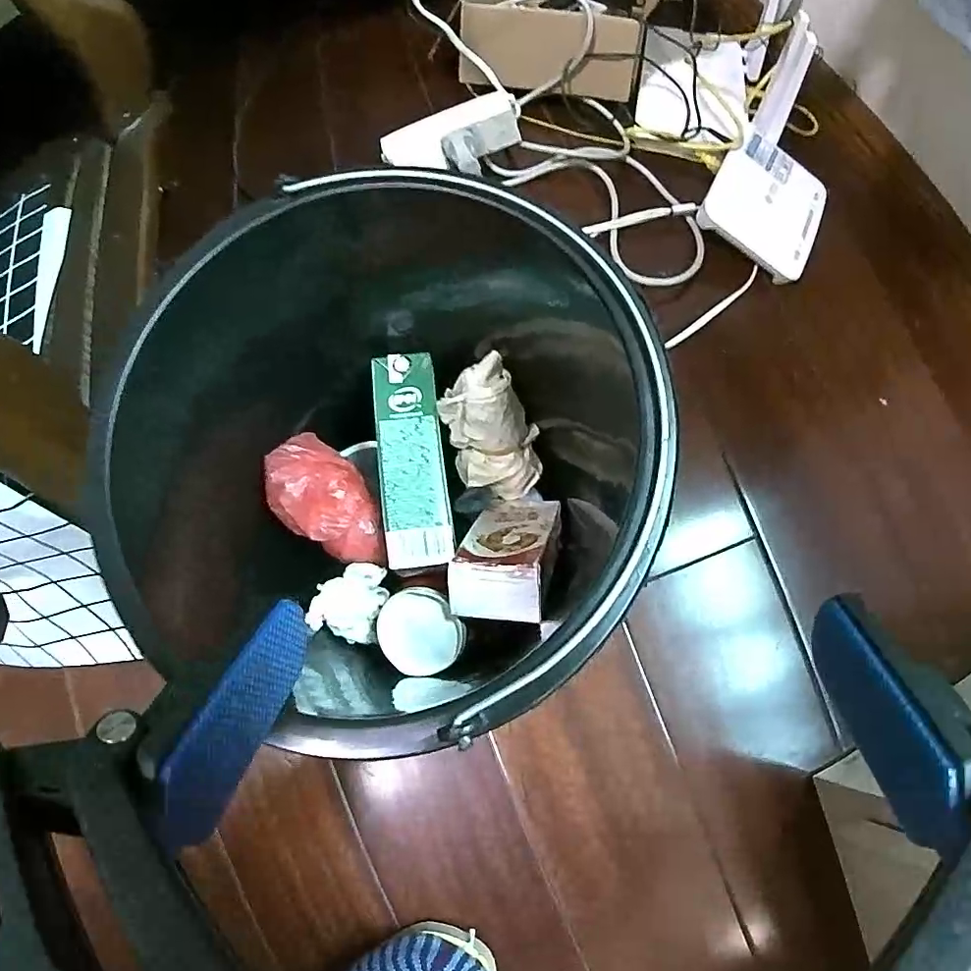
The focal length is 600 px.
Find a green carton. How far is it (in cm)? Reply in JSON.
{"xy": [410, 459], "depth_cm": 34.5}
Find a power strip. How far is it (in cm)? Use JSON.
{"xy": [455, 135], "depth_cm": 52.1}
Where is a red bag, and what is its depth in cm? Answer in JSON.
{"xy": [319, 499], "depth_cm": 32.9}
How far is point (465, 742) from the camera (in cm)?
16.8
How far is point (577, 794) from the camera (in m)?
0.374
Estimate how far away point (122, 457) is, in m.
0.209
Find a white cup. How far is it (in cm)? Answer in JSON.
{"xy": [420, 631], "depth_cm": 32.8}
